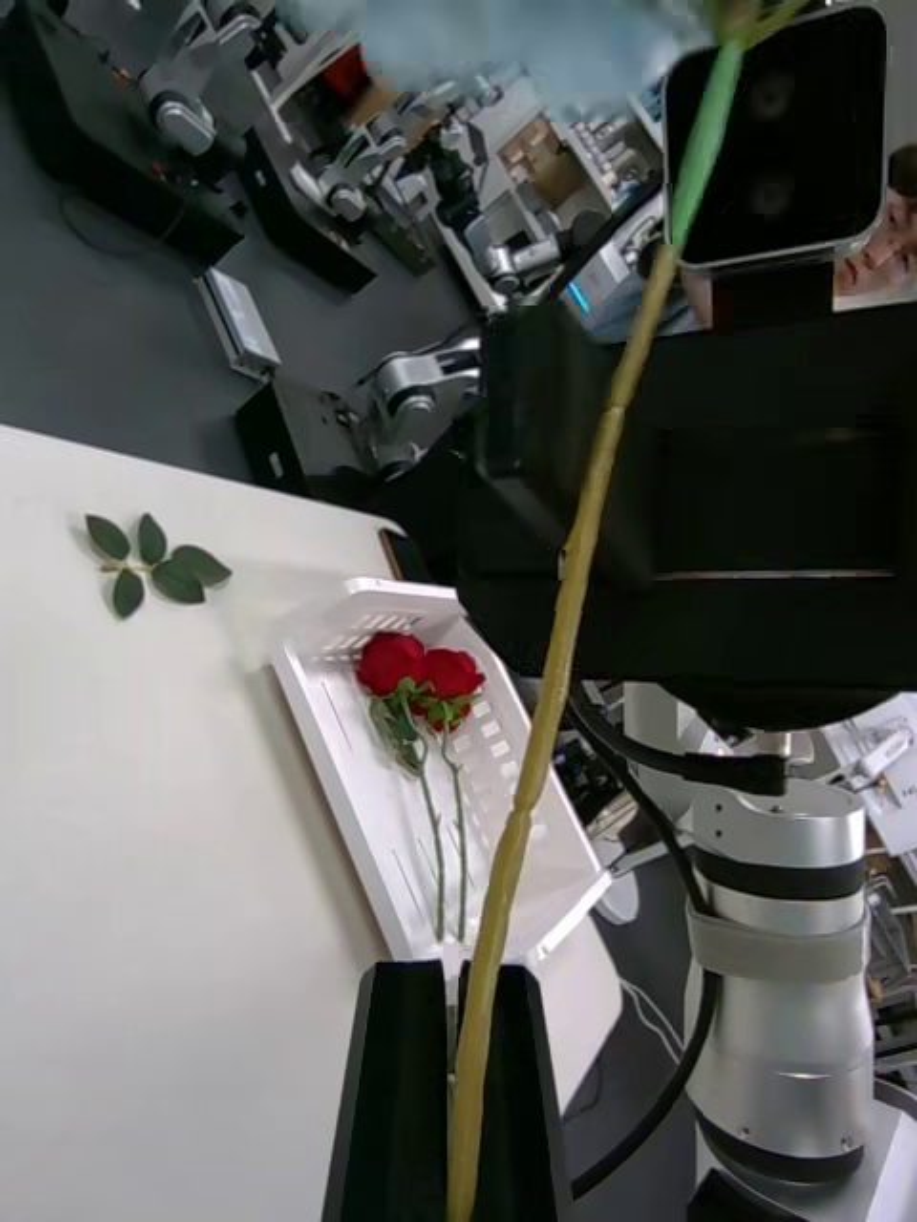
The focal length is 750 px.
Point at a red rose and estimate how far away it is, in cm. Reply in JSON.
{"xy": [383, 663], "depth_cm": 78.2}
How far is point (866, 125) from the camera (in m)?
0.144
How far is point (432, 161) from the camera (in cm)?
186.3
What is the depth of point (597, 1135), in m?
2.084
